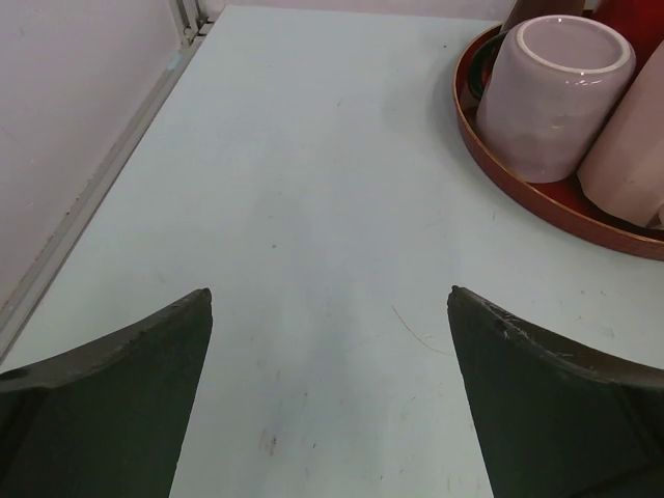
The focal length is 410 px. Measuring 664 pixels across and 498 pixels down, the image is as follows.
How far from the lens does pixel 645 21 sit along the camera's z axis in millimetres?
325

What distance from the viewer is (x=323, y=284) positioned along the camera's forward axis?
0.265 m

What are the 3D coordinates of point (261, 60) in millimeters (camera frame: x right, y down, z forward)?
(-74, -197, 422)

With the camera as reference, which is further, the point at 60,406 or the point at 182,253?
the point at 182,253

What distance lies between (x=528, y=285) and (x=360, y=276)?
0.356 feet

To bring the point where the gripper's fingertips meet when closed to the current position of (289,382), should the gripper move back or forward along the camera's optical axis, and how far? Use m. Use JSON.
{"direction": "forward", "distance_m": 0.080}

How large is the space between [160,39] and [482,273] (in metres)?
0.462

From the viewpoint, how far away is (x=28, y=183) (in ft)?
1.097

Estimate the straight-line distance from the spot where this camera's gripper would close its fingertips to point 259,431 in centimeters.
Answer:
11.0

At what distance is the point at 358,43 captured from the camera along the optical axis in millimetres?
434

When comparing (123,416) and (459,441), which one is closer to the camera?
(123,416)

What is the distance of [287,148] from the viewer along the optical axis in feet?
1.119

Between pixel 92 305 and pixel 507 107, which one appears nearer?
pixel 92 305

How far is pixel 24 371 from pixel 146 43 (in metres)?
0.488

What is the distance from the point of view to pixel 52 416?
0.066m

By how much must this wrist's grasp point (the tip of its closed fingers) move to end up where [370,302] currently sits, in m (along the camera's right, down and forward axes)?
(0.026, 0.016, 0.107)

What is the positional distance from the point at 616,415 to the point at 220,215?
277 mm

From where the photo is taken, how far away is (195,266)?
0.277 metres

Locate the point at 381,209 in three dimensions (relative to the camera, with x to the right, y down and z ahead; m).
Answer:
(0.036, -0.030, 0.300)

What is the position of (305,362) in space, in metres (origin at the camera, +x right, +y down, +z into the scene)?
(-0.016, 0.066, 0.235)

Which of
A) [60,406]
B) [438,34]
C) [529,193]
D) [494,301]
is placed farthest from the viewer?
[438,34]

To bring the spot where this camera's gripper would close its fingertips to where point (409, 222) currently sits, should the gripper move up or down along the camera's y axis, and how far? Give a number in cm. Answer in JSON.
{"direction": "up", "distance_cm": 3.7}

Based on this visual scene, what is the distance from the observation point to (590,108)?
26.4 cm

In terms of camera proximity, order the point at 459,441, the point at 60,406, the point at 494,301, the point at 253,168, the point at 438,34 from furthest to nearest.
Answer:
the point at 438,34 → the point at 253,168 → the point at 494,301 → the point at 459,441 → the point at 60,406

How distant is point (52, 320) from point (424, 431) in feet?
0.783

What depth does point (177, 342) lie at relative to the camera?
0.387 feet

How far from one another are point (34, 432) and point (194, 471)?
6.58 inches
